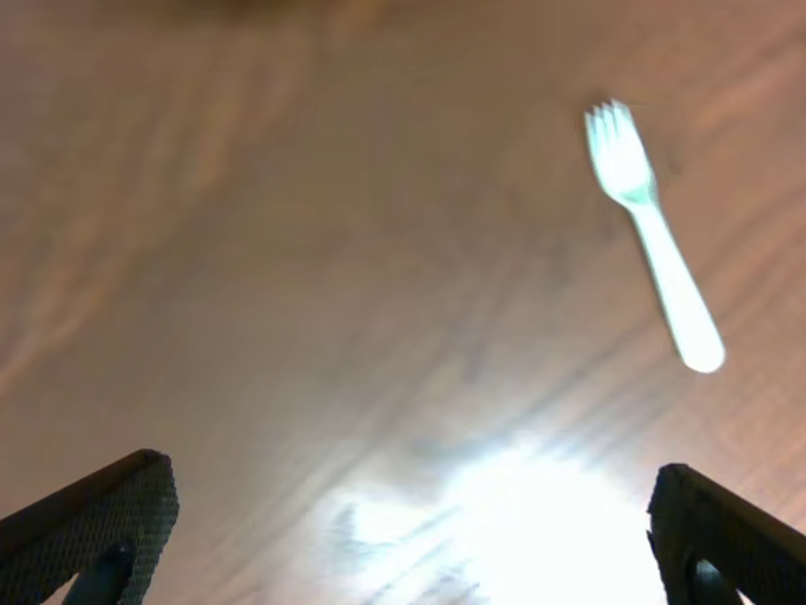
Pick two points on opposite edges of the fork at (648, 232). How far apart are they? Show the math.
Physical span ≈ 16.5 cm
Endpoints: (599, 108), (704, 372)
Span in the image = √((704 − 599)² + (372 − 108)²) = 284 px
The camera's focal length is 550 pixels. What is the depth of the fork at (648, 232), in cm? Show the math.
Distance from the camera = focal length × physical span / span in the image = 550 × 16.5 / 284 = 32.0 cm
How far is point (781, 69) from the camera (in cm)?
30.0
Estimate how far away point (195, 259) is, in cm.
29.4
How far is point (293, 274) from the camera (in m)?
0.299
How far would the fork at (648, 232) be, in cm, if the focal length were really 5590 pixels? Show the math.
Distance from the camera = focal length × physical span / span in the image = 5590 × 16.5 / 284 = 324.8 cm
